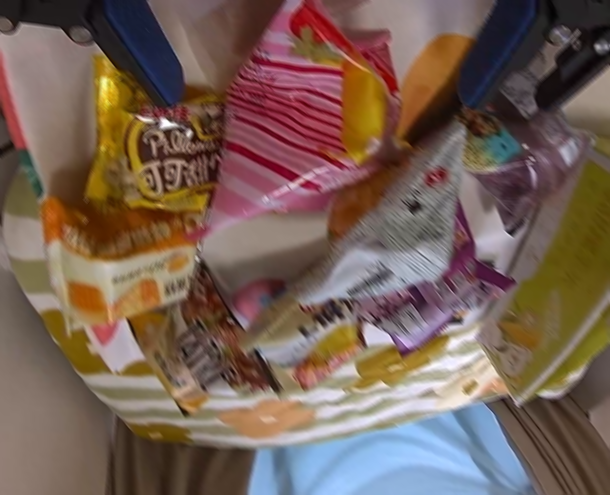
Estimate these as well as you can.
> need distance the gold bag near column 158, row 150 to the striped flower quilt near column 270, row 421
36.9 inches.
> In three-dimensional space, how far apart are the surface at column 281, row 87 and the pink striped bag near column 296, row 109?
0.4 inches.
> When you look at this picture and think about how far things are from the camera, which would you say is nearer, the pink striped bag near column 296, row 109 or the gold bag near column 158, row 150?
The pink striped bag.
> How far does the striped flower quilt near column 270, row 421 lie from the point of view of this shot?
34.6 inches.
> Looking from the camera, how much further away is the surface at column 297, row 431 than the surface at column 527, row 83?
31.7 inches.
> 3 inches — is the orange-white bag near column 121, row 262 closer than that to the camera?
No.
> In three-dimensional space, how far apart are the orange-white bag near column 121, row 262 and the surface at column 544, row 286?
13.7 inches.
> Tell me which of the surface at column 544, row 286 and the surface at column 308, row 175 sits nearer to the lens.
The surface at column 308, row 175.
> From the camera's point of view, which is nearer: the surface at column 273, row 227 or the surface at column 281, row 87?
The surface at column 281, row 87.
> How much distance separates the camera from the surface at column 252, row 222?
8.8 inches.
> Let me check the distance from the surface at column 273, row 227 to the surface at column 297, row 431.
37.2 inches.
